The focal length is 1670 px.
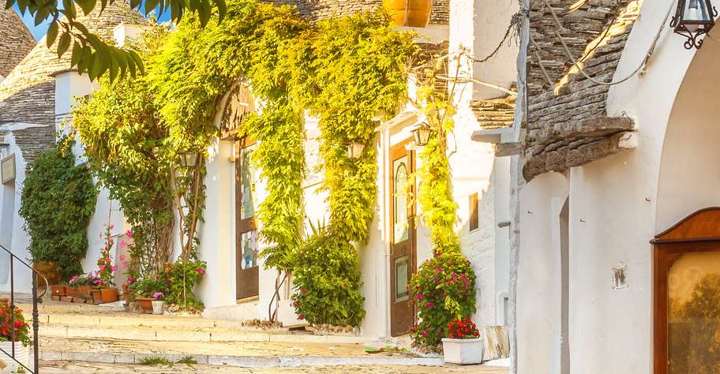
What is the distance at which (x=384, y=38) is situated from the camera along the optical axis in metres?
22.0

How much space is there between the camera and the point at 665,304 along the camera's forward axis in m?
9.07

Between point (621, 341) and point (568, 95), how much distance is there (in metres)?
1.97

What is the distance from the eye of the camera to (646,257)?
30.8 ft

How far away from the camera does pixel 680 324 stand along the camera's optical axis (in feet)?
29.6

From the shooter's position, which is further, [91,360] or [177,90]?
[177,90]

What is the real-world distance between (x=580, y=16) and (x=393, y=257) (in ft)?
34.6

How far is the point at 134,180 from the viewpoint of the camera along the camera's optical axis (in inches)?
1139

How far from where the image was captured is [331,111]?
2274 centimetres

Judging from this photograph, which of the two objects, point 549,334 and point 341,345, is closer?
point 549,334

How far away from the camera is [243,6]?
79.3ft

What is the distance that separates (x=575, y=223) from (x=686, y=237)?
1.38 m

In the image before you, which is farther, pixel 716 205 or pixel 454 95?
pixel 454 95

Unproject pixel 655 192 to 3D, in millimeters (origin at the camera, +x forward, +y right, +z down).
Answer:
(9293, 1642, 29)

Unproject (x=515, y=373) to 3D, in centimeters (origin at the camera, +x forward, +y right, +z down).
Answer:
(1256, 117, 140)

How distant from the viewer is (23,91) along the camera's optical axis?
1501 inches

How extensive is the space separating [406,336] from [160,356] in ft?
15.2

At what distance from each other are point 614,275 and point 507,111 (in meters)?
9.21

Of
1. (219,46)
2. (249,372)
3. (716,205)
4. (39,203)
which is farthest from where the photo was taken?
(39,203)

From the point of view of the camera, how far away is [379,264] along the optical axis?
74.1ft

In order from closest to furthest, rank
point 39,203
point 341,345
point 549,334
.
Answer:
point 549,334
point 341,345
point 39,203

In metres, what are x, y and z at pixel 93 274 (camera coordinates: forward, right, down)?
(32.59, -5.21, 1.71)

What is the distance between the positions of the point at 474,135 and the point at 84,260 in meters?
22.2
